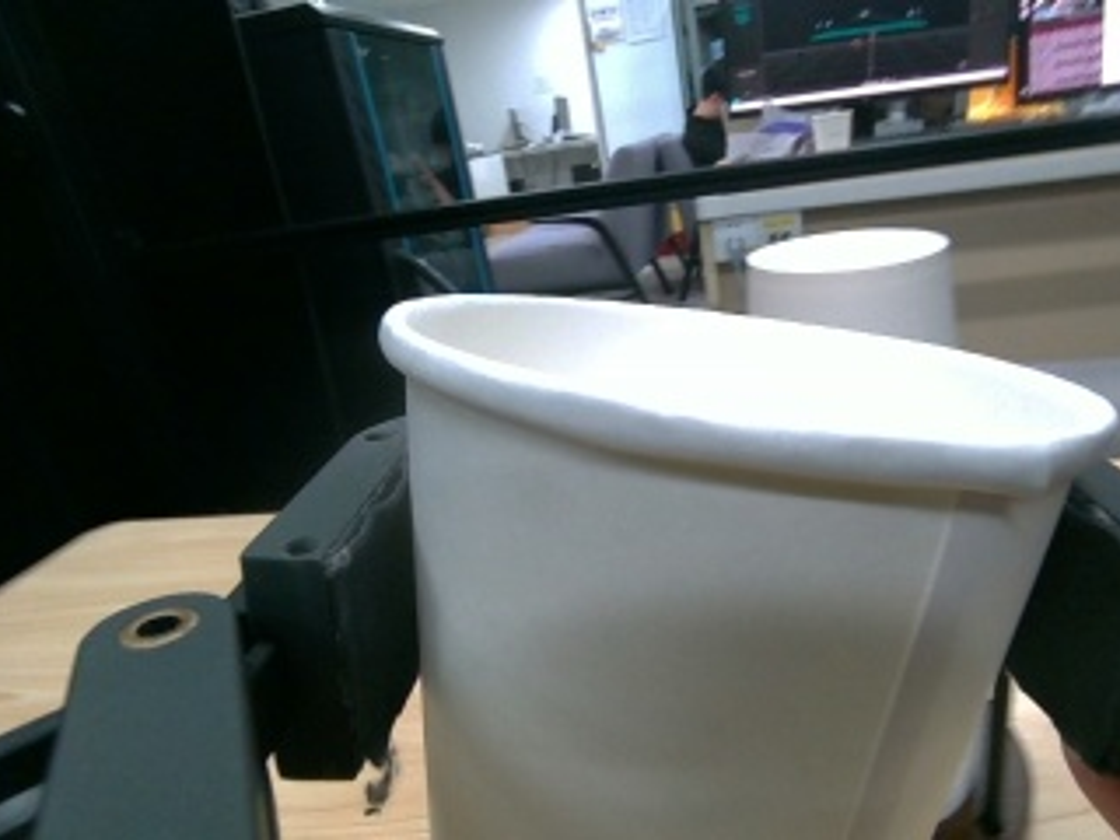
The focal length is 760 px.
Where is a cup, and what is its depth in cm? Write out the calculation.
Location: (866, 278)
Opposite edges: (751, 258), (955, 290)
Apparent span = √((955 - 751)² + (290 - 258)²) = 206 px
Real span ≈ 5.6 cm
Distance from the camera = focal length × real span / apparent span = 760 × 5.6 / 206 = 20.7 cm
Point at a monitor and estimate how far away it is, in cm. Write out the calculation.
Location: (813, 50)
Opposite edges: (726, 56), (1006, 56)
Apparent span = 1006 - 726 = 280 px
Real span ≈ 59.8 cm
Distance from the camera = focal length × real span / apparent span = 760 × 59.8 / 280 = 162.3 cm
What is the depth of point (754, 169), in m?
1.06
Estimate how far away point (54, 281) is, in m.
1.24
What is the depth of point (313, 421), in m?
1.39
